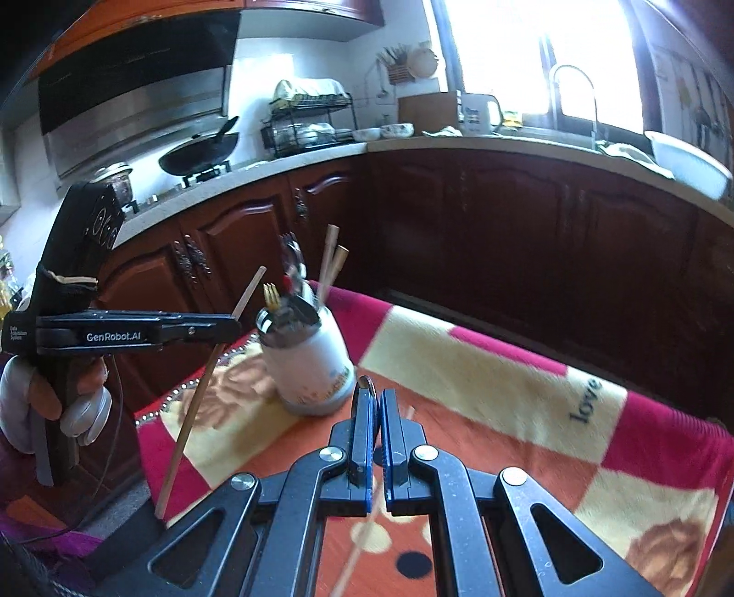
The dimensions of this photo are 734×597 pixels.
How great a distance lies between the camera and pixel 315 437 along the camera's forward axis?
31.9 cm

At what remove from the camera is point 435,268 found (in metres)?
1.152

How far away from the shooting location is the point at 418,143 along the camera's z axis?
0.847 m

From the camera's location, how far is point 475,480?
0.071 m

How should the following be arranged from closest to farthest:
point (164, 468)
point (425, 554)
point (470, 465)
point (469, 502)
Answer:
point (469, 502), point (425, 554), point (470, 465), point (164, 468)

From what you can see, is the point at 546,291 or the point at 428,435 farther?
the point at 546,291

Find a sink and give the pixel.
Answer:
(569, 137)

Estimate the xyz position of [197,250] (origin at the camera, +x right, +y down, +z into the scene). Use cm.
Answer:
(-51.0, -22.4, 70.3)

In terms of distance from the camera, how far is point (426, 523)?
22.0 centimetres

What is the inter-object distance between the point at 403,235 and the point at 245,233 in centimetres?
64.9

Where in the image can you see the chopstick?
(201, 391)

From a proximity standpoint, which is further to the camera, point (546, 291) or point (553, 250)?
point (546, 291)

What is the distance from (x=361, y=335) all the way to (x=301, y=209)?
69.9cm

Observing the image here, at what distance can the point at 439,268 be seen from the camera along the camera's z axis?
1137 millimetres

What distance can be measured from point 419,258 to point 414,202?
9.89 inches

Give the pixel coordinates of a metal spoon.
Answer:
(364, 383)

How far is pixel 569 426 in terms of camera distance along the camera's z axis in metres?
0.238

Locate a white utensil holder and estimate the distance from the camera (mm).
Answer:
(317, 367), 306 mm

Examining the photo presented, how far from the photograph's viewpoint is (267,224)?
2.791ft

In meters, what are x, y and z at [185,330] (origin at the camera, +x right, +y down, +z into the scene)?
(-0.120, 0.003, 0.157)

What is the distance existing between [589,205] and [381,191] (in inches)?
31.83
